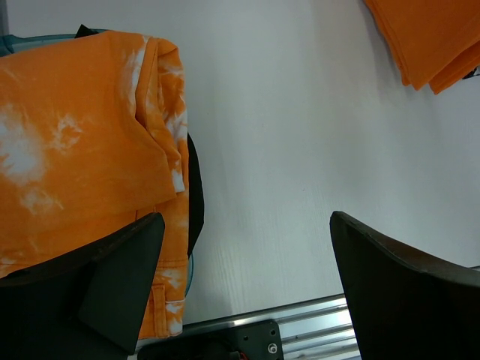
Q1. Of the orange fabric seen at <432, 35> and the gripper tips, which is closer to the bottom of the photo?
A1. The gripper tips are nearer the bottom of the photo than the orange fabric seen at <432, 35>.

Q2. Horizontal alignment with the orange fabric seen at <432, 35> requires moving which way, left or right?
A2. Relative to the end effector, the orange fabric seen at <432, 35> falls on the right.

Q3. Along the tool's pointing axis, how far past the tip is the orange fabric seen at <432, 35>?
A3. The approach-axis offset between the TCP and the orange fabric seen at <432, 35> is 337 mm.

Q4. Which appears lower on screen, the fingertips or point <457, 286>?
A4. In the 2D image, point <457, 286> appears lower than the fingertips.

